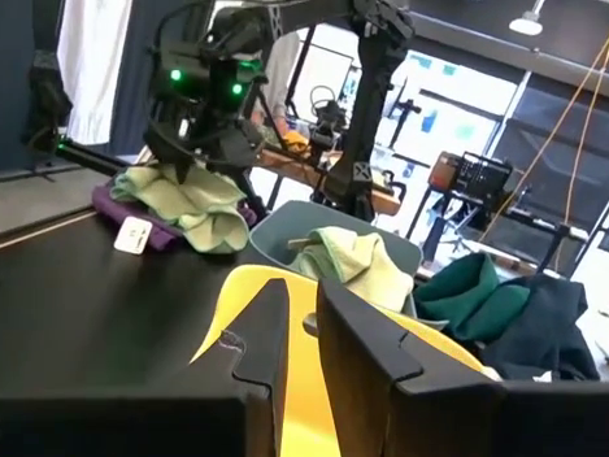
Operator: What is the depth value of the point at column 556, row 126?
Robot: approx. 3.04 m
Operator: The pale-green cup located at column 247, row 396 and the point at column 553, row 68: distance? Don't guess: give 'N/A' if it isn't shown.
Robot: N/A
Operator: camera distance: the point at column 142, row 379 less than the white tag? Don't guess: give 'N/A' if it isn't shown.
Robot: yes
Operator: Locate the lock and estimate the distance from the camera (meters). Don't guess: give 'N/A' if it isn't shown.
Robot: N/A
